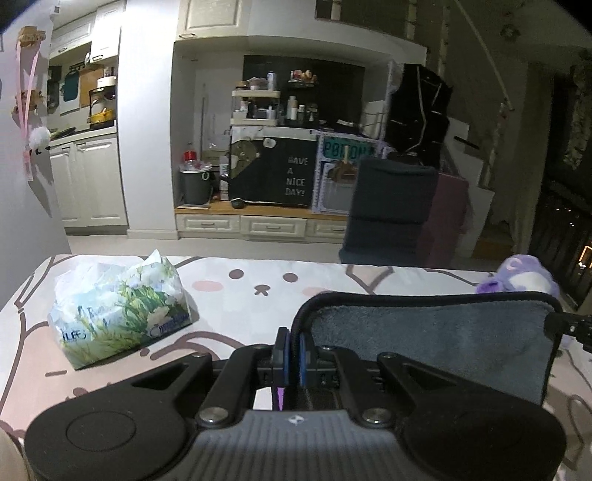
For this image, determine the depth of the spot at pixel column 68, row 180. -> 1.65 metres
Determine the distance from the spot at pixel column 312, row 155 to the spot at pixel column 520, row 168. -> 2.23 metres
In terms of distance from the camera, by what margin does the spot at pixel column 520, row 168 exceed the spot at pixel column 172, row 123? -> 0.41 metres
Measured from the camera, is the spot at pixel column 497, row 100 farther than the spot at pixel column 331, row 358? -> yes
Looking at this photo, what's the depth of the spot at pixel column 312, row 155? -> 1.83 metres
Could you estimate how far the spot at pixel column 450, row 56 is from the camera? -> 1.32 metres
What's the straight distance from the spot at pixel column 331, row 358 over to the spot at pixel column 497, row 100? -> 2.56 metres
